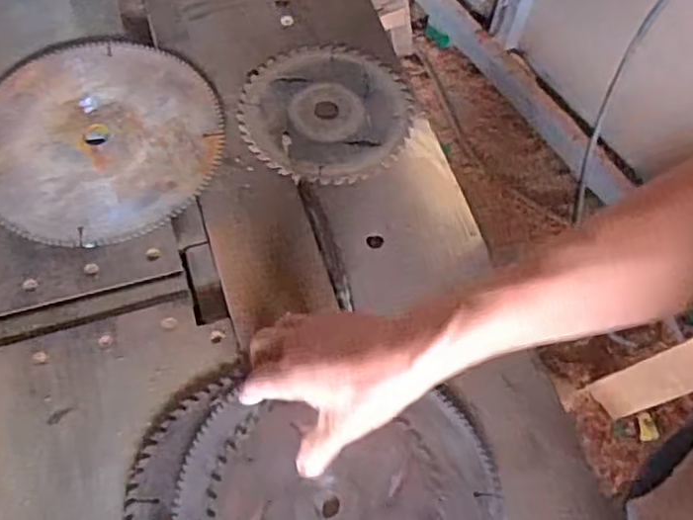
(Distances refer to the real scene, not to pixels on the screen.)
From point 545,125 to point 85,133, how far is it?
1.144m

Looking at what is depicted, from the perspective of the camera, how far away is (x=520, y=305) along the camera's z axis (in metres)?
0.427

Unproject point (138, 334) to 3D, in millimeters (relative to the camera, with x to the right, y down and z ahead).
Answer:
(-175, 63, 586)

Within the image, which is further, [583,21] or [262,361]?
[583,21]

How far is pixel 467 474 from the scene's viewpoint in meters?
0.553

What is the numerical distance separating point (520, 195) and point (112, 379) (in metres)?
1.154

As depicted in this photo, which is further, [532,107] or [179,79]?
[532,107]

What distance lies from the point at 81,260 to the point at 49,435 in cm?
15.4

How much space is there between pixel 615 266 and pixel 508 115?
1290mm

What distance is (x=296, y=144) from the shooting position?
68.9cm

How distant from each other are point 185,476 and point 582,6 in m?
1.442

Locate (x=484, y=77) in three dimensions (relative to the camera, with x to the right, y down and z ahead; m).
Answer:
(0.330, -0.436, 1.700)

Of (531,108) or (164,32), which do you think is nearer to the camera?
(164,32)

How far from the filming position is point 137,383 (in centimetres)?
56.5

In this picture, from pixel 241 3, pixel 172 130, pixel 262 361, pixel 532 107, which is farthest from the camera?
pixel 532 107

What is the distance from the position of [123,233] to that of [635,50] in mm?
862

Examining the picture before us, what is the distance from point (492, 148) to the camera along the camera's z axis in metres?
1.603

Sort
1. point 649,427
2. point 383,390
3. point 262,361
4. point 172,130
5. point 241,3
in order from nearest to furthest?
1. point 383,390
2. point 262,361
3. point 172,130
4. point 241,3
5. point 649,427

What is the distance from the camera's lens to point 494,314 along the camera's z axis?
43.1 cm

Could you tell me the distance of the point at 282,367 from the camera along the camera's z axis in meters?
0.491

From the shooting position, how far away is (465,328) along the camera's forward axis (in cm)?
43.5

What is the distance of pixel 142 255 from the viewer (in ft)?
2.037

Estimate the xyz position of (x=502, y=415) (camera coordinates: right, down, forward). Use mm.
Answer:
(127, 127, 582)
